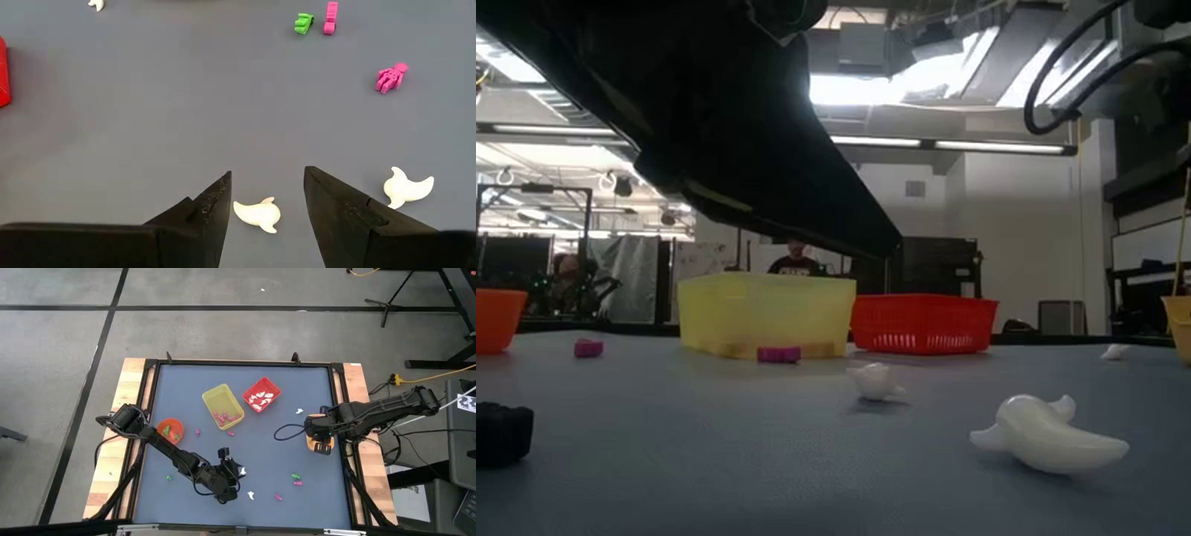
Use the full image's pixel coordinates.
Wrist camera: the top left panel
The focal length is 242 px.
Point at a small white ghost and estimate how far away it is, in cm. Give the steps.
Pixel: (259, 213)
Edges: (240, 219), (280, 214)
Apparent span = √((280 - 240)² + (219 - 214)²) = 40 px
Physical span ≈ 2.5 cm
Depth = focal length × physical span / apparent span = 242 × 2.5 / 40 = 15.1 cm
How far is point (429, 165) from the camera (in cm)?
16.8
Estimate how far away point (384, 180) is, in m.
0.17
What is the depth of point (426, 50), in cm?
23.6
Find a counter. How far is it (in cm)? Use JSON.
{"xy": [186, 104], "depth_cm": 21.9}
